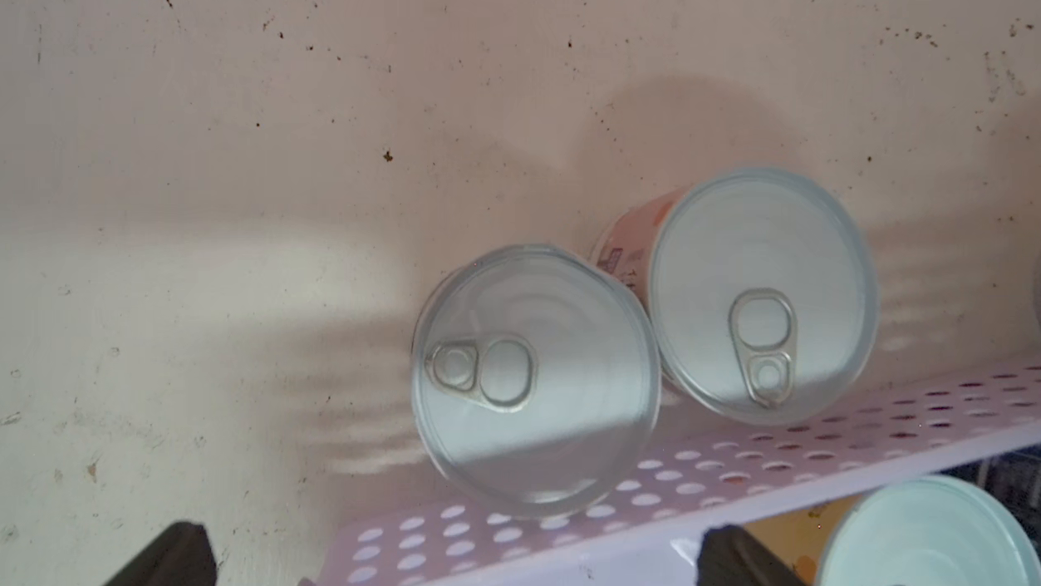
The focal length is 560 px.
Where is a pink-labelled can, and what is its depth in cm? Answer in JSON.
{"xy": [741, 258], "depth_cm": 17.4}
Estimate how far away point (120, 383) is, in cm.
21.2
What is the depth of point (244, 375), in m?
0.216
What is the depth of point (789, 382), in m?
0.172
